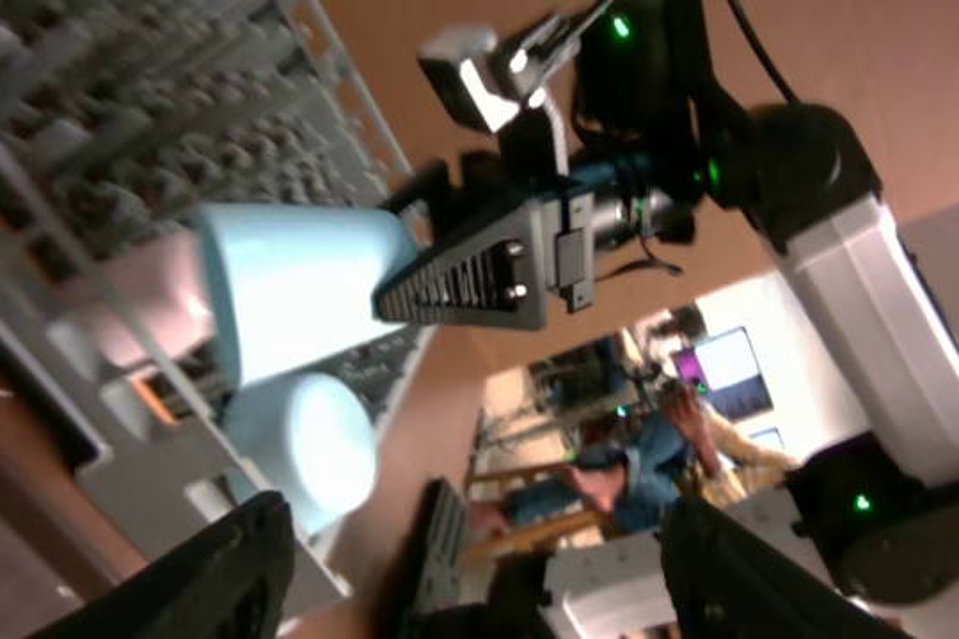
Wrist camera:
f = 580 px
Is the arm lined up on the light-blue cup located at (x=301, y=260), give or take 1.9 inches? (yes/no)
No

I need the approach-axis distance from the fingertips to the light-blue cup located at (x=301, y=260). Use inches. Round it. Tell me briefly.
5 inches ahead.

